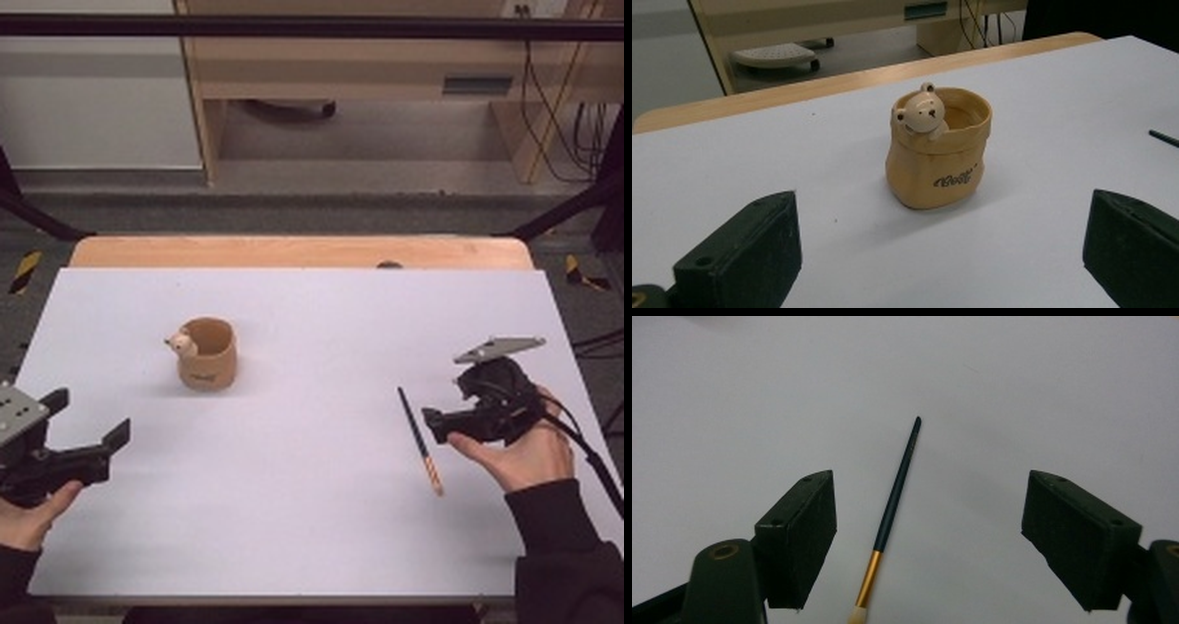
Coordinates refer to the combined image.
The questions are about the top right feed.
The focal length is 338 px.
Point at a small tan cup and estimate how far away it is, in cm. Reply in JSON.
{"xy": [937, 148], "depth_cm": 24.4}
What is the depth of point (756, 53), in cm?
177.4
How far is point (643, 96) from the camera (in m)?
1.220
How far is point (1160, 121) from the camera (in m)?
0.398
